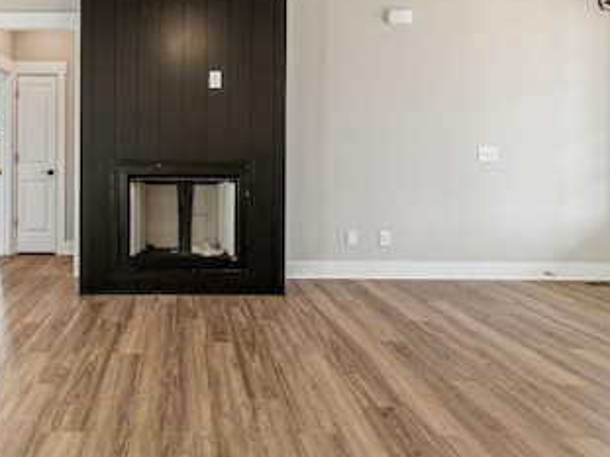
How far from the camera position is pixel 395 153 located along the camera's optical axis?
5.38 metres

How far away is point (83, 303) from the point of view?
411 centimetres

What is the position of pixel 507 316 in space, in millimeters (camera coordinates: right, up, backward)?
(1319, -570, -4456)

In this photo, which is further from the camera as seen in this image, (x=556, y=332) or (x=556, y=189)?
(x=556, y=189)

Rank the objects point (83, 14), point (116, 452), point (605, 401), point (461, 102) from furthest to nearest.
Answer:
point (461, 102), point (83, 14), point (605, 401), point (116, 452)

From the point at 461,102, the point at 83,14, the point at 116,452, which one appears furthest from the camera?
the point at 461,102

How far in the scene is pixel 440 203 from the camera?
552cm

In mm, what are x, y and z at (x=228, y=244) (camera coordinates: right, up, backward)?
(-637, -119, -4617)

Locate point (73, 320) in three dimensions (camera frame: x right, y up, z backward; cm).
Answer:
(-154, -62, -366)

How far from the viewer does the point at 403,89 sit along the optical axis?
532 centimetres

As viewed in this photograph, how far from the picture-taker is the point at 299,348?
3444mm

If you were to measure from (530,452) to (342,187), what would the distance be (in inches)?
122

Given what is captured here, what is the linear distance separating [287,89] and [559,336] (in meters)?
2.66

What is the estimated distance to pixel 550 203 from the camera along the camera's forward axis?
5720mm

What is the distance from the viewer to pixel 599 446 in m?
2.61

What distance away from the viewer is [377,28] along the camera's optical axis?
5210mm

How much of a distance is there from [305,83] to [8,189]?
3.36m

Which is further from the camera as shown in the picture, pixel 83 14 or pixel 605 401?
pixel 83 14

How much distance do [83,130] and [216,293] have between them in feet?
5.48

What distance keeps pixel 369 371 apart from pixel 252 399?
0.73 m

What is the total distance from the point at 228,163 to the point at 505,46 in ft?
9.20

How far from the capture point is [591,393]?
3.16m

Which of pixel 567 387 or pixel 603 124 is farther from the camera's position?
pixel 603 124
